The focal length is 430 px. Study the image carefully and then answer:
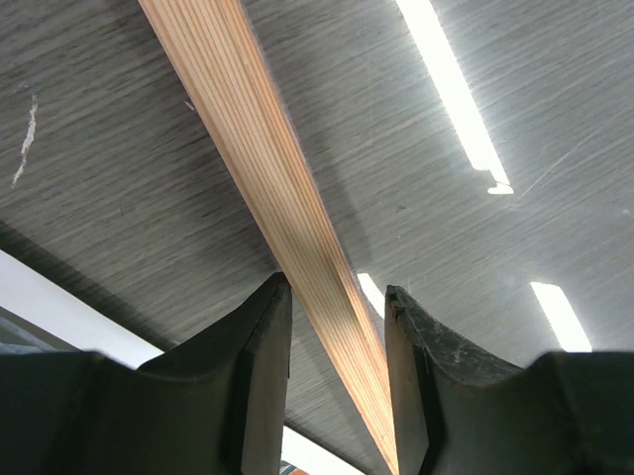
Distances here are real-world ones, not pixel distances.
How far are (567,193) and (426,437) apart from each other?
15.1 centimetres

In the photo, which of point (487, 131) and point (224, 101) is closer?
point (224, 101)

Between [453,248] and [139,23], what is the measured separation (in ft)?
0.44

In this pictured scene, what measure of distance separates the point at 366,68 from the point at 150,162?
0.07m

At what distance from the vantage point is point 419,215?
0.16 metres

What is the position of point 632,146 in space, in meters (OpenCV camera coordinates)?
(0.136, -0.039, 0.173)

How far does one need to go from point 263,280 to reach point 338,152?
0.176ft

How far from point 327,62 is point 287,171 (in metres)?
0.04

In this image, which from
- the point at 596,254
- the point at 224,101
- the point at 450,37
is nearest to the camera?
the point at 224,101

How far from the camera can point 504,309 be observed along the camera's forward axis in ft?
0.67

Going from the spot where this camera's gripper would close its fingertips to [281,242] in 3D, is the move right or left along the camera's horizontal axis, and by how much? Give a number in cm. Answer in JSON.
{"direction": "left", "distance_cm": 1.9}

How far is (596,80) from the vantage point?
0.15 metres

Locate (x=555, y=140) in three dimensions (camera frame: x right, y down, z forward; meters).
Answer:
(0.094, -0.038, 0.161)

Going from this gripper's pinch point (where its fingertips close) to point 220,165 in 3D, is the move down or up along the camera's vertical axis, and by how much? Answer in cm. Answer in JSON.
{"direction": "up", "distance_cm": 4.0}

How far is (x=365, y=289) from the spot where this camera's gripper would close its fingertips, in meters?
0.03

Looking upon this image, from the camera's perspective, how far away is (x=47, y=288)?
0.433 ft

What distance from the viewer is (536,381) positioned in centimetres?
3.6

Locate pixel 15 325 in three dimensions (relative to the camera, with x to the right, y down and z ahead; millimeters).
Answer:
(-91, 27, 136)

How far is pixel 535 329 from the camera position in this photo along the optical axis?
219mm

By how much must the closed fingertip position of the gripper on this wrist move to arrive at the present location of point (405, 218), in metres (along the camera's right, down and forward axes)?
(0.025, -0.026, 0.011)

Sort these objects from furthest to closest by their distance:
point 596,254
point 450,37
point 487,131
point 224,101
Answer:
1. point 596,254
2. point 487,131
3. point 450,37
4. point 224,101

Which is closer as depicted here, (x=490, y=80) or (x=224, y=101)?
(x=224, y=101)

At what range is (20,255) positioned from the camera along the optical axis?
13.1 centimetres

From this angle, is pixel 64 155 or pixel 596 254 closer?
pixel 64 155

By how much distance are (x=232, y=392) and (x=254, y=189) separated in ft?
0.21

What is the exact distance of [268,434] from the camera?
10.3 cm

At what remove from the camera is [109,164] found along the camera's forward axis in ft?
0.41
